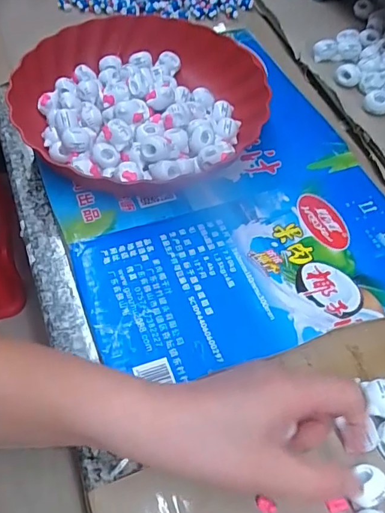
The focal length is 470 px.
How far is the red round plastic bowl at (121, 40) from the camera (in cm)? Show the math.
Edges: (6, 101), (270, 101)
Real size: about 26.2 cm
Size in the image = 270 - 6 = 264 px
Distance = focal length * real size / size in the image = 470 * 26.2 / 264 = 46.6 cm
